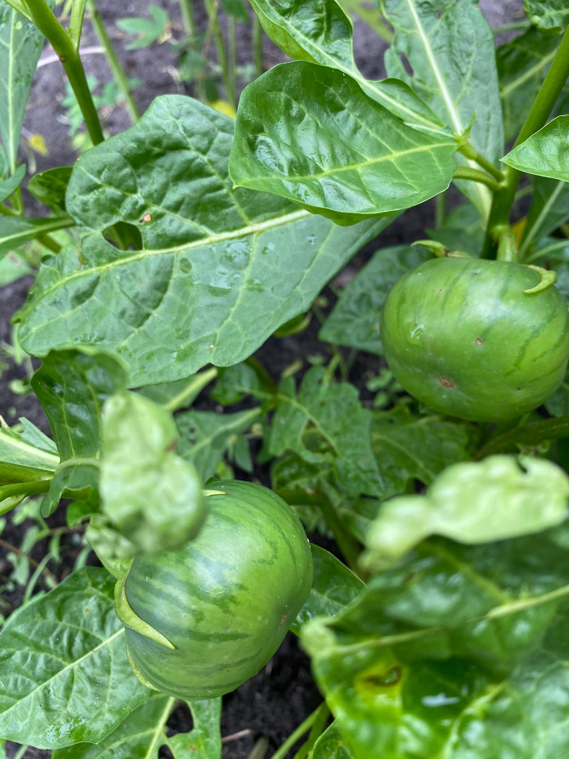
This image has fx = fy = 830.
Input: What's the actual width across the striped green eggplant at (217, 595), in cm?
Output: It measures about 7.1 centimeters.
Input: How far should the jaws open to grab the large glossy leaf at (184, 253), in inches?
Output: Looks like 3.8 inches.
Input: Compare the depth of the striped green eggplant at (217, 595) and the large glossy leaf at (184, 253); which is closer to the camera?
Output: That's the striped green eggplant.
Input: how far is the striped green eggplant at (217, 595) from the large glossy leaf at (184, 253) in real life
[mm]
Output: About 131 millimeters, straight-line.
